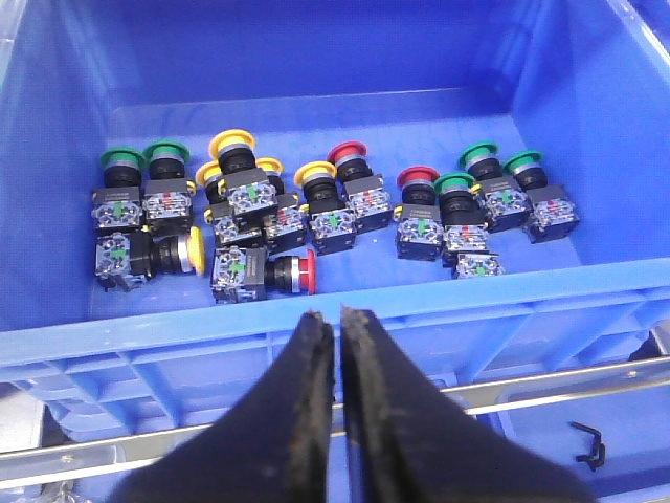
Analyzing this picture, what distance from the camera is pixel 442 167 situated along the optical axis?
48.9cm

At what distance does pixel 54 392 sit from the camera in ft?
0.878

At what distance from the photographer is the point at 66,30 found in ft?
1.311

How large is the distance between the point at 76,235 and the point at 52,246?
0.042 metres

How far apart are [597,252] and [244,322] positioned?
1.040 feet

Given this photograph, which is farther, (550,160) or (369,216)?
(550,160)

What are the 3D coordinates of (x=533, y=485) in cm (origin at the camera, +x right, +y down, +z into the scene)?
(2.0, 2.6, 5.2)

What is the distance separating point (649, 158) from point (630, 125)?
29 millimetres

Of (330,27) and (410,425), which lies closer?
(410,425)

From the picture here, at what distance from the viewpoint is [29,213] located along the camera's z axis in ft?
0.995

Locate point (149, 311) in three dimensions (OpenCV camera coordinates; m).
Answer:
(-0.139, 0.062, 0.385)

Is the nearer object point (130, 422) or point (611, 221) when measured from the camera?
point (130, 422)

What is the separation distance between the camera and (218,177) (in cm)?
42.0

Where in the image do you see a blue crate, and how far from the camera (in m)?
(470, 299), 0.239 m

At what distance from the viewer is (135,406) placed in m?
0.305

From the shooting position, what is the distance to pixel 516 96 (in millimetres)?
518

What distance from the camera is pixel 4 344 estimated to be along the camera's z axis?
21.1 centimetres

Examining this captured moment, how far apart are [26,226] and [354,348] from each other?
274 millimetres
